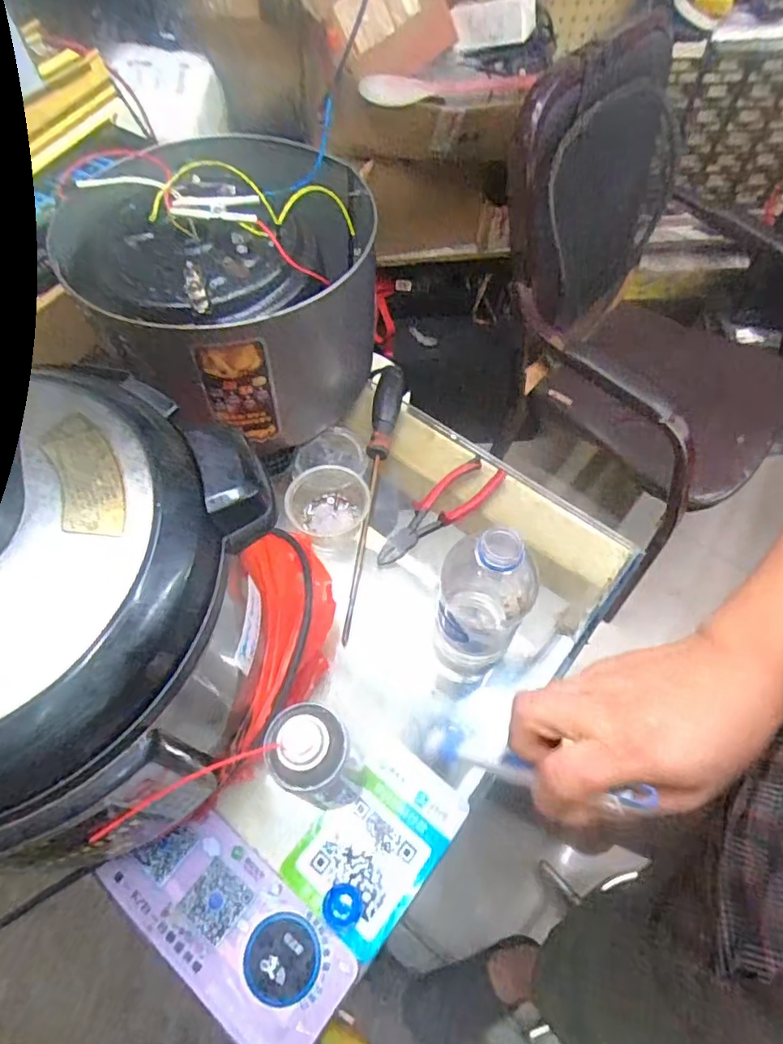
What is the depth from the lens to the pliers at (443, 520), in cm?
56.6
